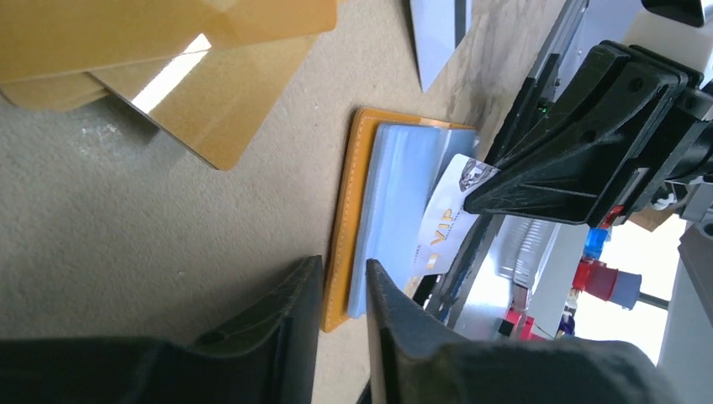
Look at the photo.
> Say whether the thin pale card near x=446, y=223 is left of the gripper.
no
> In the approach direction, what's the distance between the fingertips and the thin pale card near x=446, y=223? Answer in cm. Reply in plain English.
To be level with the thin pale card near x=446, y=223, the gripper must still advance 7.0 centimetres.
